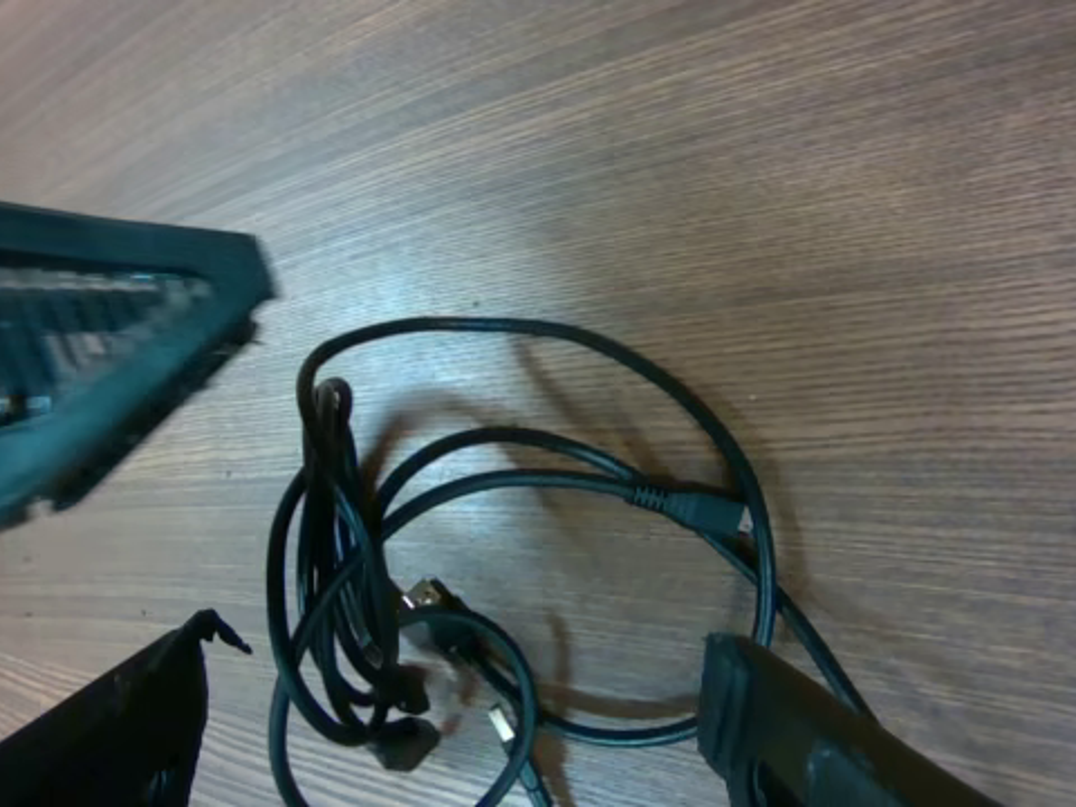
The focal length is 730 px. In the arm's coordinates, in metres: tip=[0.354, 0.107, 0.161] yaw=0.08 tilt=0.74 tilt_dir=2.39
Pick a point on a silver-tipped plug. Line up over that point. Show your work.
Silver-tipped plug: pixel (424, 604)
Going straight down, the gripper lands at: (736, 551)
Error right in the image ~ -0.125 m
Error up in the image ~ -0.029 m
Image right, in the arm's axes = (cos(yaw), sin(yaw)) = (cos(0.08), sin(0.08)) = (0.997, 0.080)
Image up, in the arm's axes = (-sin(yaw), cos(yaw)) = (-0.080, 0.997)
Move = error right * image right + error up * image up = -0.125 * (0.997, 0.080) + (-0.029) * (-0.080, 0.997) = (-0.122, -0.039) m
Target = tip + move = (0.354, 0.107) + (-0.122, -0.039) = (0.232, 0.068) m
Distance to move = sqrt((-0.122)**2 + (-0.039)**2) = 0.128 m
Lined up before the move (within 0.02 m)? 0.128 >= 0.02, so no
